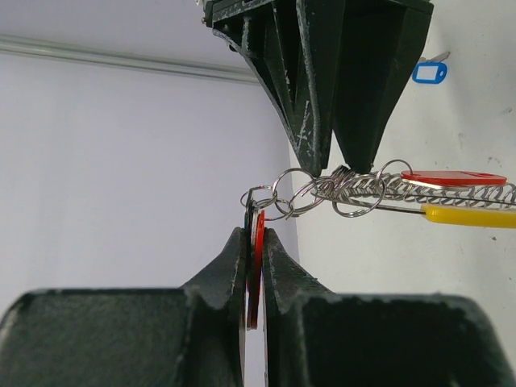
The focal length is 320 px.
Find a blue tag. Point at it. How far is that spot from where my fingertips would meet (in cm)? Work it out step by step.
Where the fingertips would meet: pixel (258, 235), depth ≈ 14.9 cm
Blue tag: pixel (432, 72), depth ≈ 35.1 cm
Forward = object depth − fingertip depth = 35.1 − 14.9 = 20.2 cm
Right of the fingertips ≈ 19.5 cm
Down from the fingertips ≈ -15.7 cm
Total distance = √(forward² + right² + down²) = √(20.2² + 19.5² + (-15.7)²) = 32.2 cm
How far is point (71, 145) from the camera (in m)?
0.71
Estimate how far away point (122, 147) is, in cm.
73.9
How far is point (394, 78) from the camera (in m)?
0.15
